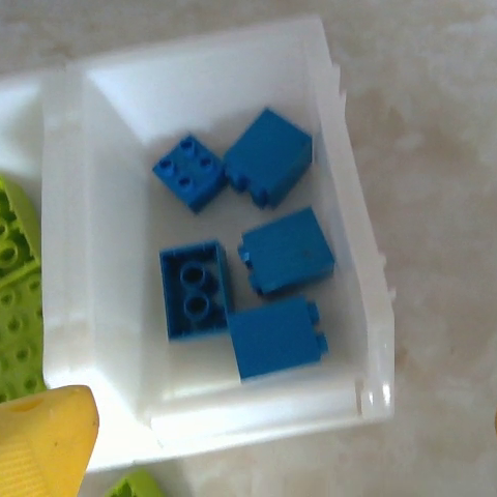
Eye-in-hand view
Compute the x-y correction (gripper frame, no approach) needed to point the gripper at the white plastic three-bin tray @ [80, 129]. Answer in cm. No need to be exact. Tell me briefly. The gripper should go 9 cm left and 4 cm up.
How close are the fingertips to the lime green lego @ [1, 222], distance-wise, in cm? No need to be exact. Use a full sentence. Distance from the claw tips to the lime green lego @ [1, 222] is estimated at 22 cm.
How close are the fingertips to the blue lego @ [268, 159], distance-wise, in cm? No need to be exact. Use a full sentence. Distance from the claw tips to the blue lego @ [268, 159] is estimated at 15 cm.
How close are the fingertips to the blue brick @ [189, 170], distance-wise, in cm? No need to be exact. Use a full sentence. Distance from the claw tips to the blue brick @ [189, 170] is estimated at 17 cm.
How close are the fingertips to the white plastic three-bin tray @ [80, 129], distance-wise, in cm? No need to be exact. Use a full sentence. Distance from the claw tips to the white plastic three-bin tray @ [80, 129] is estimated at 15 cm.
